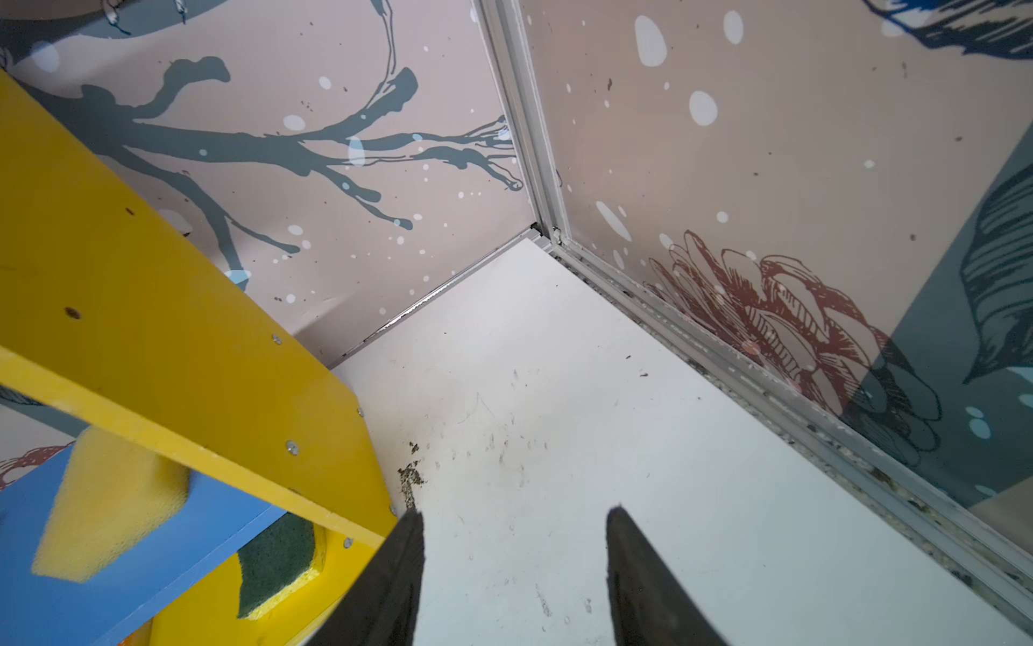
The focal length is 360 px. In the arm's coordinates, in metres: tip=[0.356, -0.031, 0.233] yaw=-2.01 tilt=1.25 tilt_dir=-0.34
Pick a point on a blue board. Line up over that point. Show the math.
Blue board: pixel (105, 620)
Where the gripper would land: (606, 629)
Gap right in the image ≈ -0.259 m
Gap up in the image ≈ 0.000 m
Image right, in the arm's axes = (cos(yaw), sin(yaw)) = (cos(-2.01), sin(-2.01)) = (-0.425, -0.905)
Image up, in the arm's axes = (-sin(yaw), cos(yaw)) = (0.905, -0.425)
Move = gap right × image right + gap up × image up = -0.259 × (-0.425, -0.905) + 0.000 × (0.905, -0.425) = (0.110, 0.234) m
Goal = tip + move = (0.356, -0.031) + (0.110, 0.234) = (0.466, 0.203) m
Length of the move = √(0.110² + 0.234²) = 0.259 m
Lined up before the move (within 0.02 m)? 0.259 ≥ 0.02, so no
